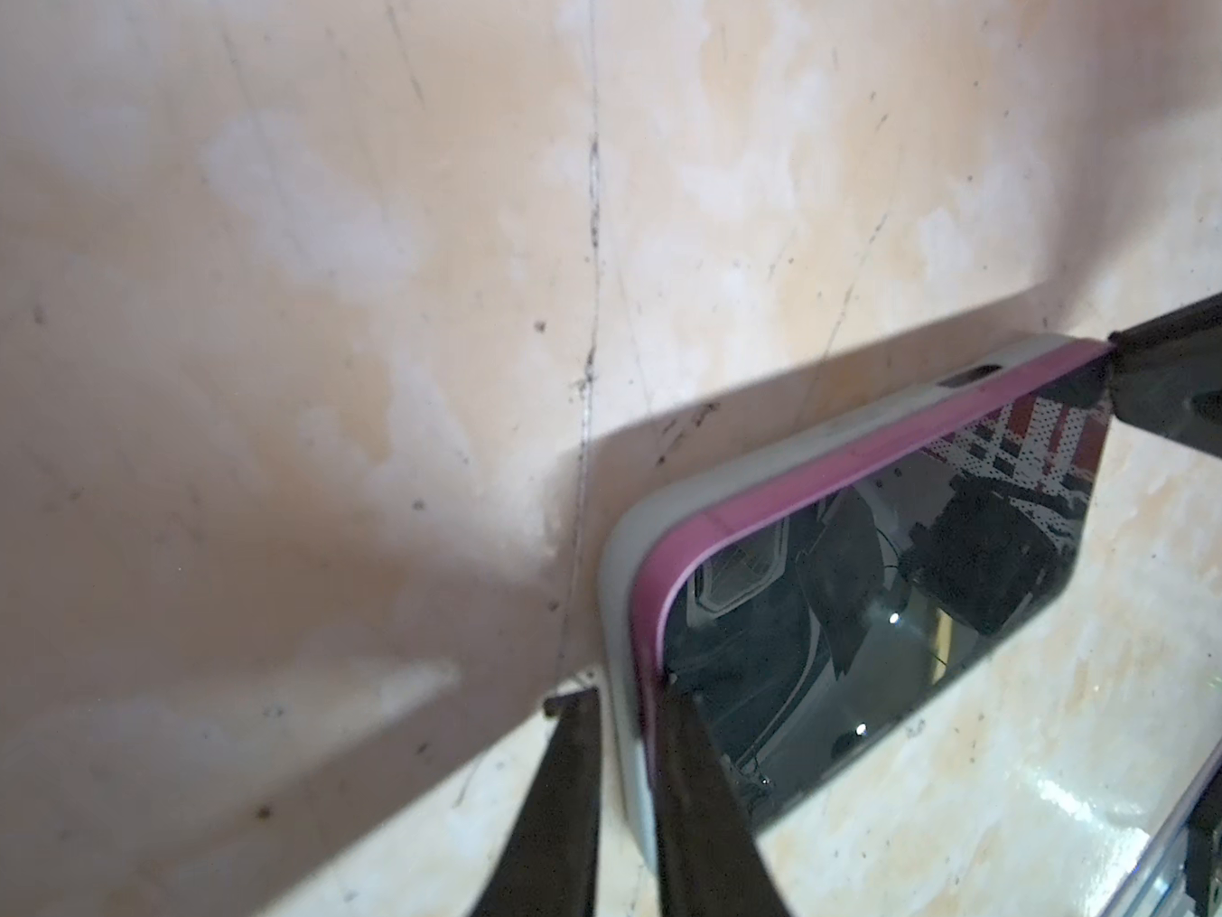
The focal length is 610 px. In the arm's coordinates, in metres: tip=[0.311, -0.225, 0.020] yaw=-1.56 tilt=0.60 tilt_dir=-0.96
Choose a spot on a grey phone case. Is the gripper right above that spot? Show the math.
Grey phone case: pixel (623, 597)
Going straight down, the gripper lands at: (610, 721)
Offset right in the picture ≈ 0.002 m
Offset up in the picture ≈ 0.019 m
Picture right, in the arm's axes = (cos(yaw), sin(yaw)) = (cos(-1.56), sin(-1.56)) = (0.011, -1.000)
Picture up, in the arm's axes = (-sin(yaw), cos(yaw)) = (1.000, 0.011)
Move = offset right × picture right + offset up × picture up = 0.002 × (0.011, -1.000) + 0.019 × (1.000, 0.011) = (0.019, -0.002) m
Target = tip + move = (0.311, -0.225) + (0.019, -0.002) = (0.330, -0.227) m
Distance to move = √(0.019² + (-0.002)²) = 0.019 m
Lined up (within 0.02 m)? 0.019 < 0.02, so yes
